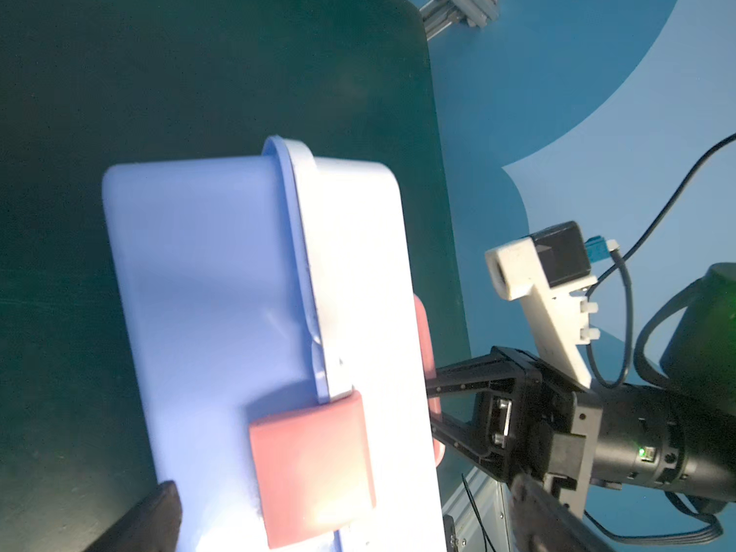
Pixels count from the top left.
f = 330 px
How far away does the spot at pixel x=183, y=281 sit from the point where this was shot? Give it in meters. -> 0.123 meters
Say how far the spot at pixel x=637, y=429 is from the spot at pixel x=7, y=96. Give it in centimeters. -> 39.7 centimeters
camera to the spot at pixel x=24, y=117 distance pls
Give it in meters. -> 0.184 meters
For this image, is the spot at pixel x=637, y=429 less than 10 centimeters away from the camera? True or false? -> false
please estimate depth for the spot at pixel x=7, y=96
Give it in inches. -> 7.1 inches
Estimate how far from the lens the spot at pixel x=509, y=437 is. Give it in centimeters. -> 19.2 centimeters
